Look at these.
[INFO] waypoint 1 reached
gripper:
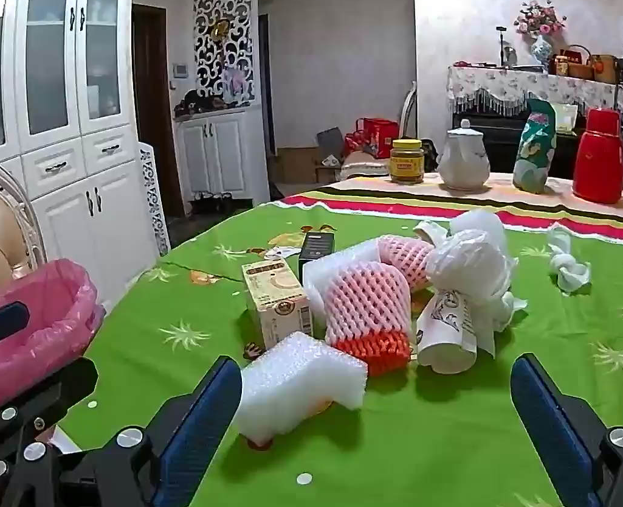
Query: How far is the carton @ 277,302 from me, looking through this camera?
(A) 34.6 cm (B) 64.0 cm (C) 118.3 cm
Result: A
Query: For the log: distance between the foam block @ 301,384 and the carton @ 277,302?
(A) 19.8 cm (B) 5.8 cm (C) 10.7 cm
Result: C
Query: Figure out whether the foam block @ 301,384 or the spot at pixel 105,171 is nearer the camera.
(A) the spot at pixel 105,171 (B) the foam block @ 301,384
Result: B
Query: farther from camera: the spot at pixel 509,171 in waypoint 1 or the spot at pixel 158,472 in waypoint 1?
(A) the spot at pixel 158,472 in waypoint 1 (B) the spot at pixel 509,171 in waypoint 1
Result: B
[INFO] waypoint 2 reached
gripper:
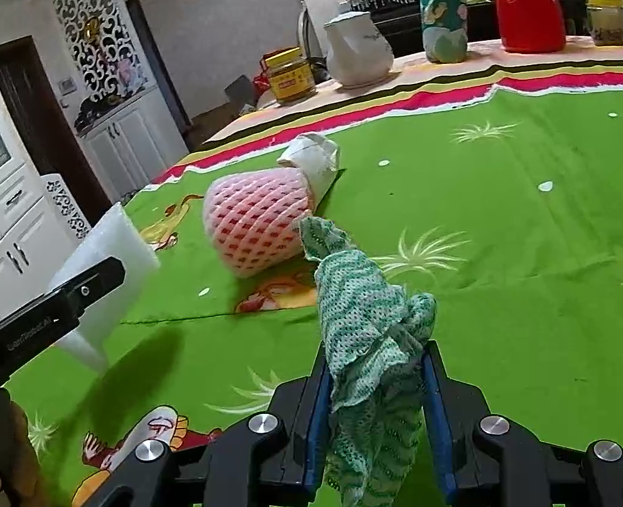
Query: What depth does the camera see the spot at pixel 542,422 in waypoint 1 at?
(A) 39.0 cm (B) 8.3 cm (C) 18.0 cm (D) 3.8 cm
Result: B
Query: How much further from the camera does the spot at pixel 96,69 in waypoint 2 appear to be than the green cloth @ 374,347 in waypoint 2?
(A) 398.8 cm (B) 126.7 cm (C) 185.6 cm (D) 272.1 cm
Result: D
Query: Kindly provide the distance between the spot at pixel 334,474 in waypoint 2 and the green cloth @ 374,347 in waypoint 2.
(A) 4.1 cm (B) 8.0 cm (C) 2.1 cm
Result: A
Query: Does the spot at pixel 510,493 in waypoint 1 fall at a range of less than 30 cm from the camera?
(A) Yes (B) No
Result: A
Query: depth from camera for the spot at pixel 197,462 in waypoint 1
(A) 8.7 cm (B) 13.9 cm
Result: A
